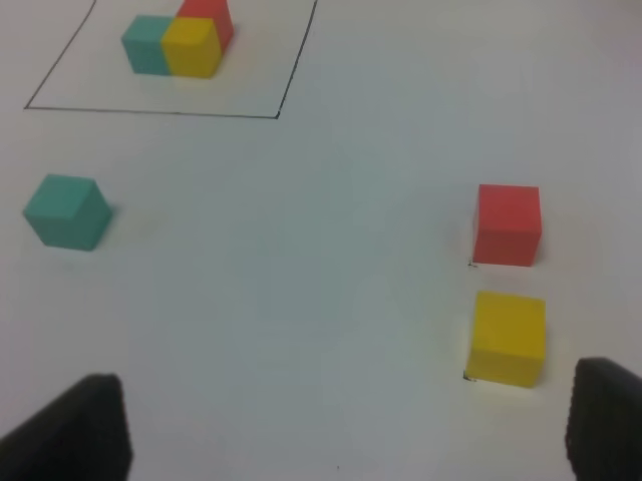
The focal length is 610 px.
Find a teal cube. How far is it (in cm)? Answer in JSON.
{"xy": [66, 211], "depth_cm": 44.5}
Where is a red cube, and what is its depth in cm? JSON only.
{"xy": [509, 224], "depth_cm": 40.5}
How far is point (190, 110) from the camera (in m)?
0.573
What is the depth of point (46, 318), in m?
0.438
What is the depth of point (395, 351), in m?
0.398
